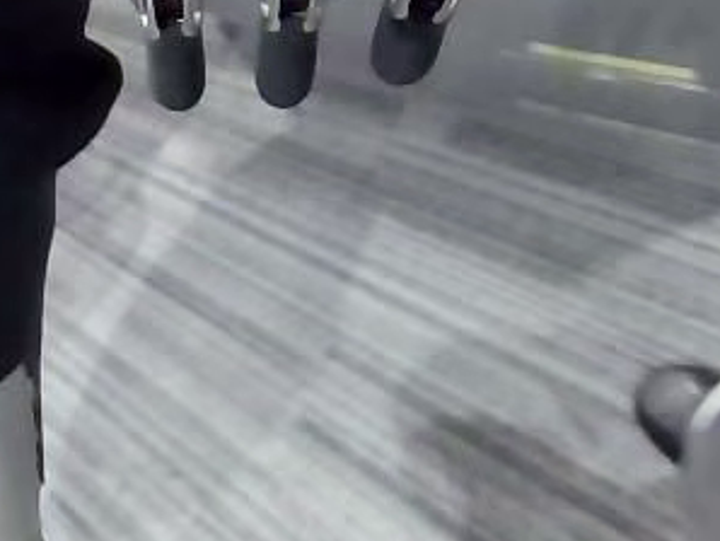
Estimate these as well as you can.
i need the depth for pixel x=25, y=443

6.1 cm

How far from pixel x=424, y=242 is pixel x=100, y=322?

36.9 cm

If you measured from the camera, would pixel x=100, y=322 or pixel x=477, y=213 be closer?

Pixel x=477, y=213

How far do you reckon pixel x=585, y=167 is from pixel x=450, y=252?

11.9 cm

What's the range from the camera to pixel x=450, y=252?

64.0 cm

What is the depth value of pixel x=424, y=242?

65.1 cm

Pixel x=585, y=167: more than 50 cm from the lens or not? Answer yes or no.

Yes

Taking depth into account, what's the distance between pixel x=25, y=443 and pixel x=477, y=213?

59.4 cm

